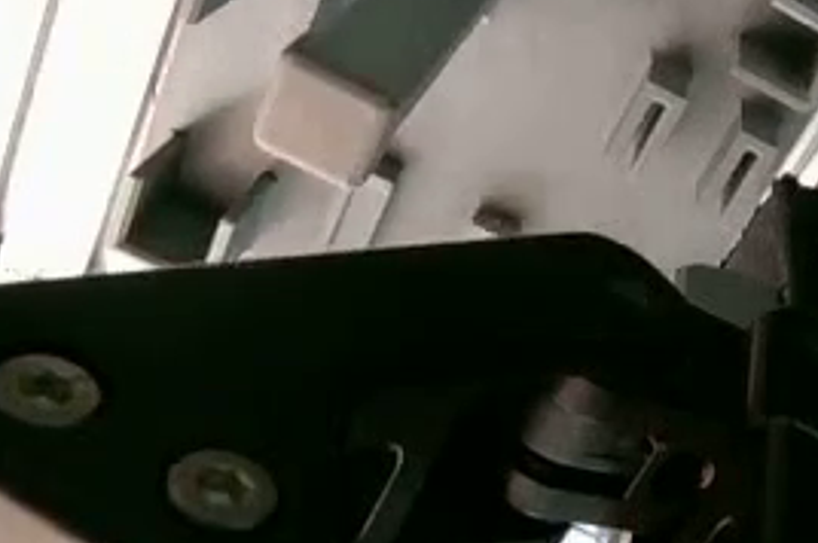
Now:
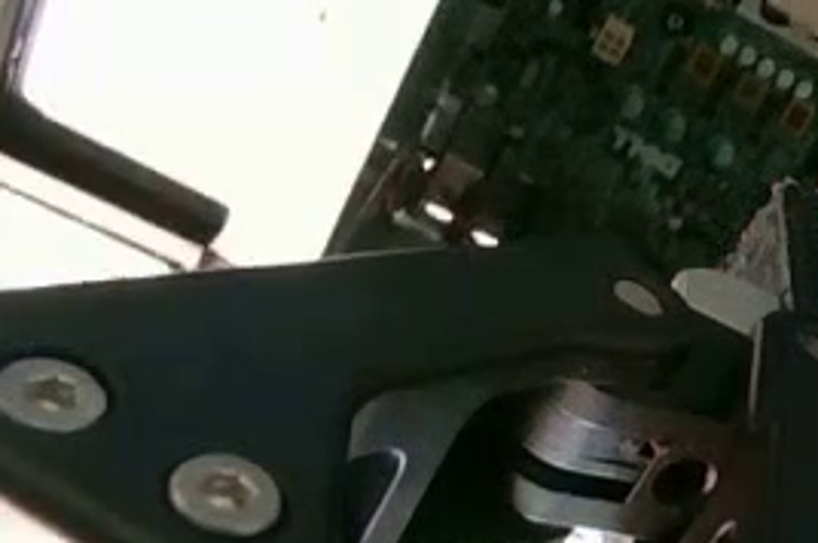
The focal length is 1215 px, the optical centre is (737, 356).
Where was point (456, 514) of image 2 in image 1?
on the gripper
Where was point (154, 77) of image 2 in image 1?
out of view
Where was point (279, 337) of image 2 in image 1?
on the gripper
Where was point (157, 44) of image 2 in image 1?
out of view
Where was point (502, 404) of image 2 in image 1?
on the gripper
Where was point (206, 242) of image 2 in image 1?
out of view
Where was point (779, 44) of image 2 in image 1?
out of view
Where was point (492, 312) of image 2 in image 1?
on the gripper
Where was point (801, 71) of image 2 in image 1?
out of view
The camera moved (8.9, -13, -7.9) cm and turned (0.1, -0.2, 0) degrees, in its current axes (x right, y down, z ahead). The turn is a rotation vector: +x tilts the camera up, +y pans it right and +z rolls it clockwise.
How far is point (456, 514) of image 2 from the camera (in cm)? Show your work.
Same point in image 1: it moves with the camera, so can't triangulate
Depth ≈ 11.0 cm
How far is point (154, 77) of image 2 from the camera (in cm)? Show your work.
Same point in image 1: out of view, so can't triangulate
Depth ≈ 26.9 cm
